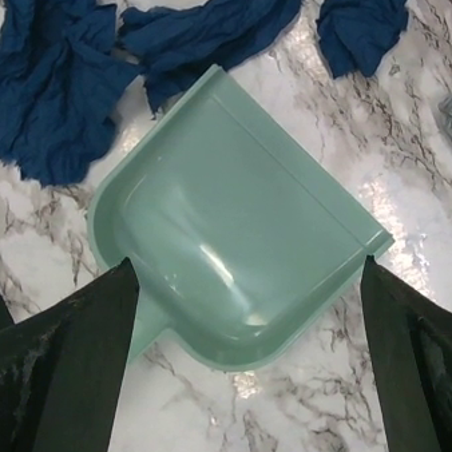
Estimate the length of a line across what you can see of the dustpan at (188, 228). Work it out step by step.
True size ~ 13.7 cm
Endpoints: (121, 162), (298, 335)
Apparent size = sqrt((298 - 121)**2 + (335 - 162)**2) = 248 px
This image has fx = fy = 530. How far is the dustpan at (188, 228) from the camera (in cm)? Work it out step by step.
Distance = focal length * true size / apparent size = 530 * 13.7 / 248 = 29.3 cm
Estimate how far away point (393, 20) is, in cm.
28.4
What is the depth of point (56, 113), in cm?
30.2
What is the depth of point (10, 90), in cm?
29.9
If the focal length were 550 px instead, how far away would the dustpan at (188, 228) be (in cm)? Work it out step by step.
Distance = focal length * true size / apparent size = 550 * 13.7 / 248 = 30.4 cm
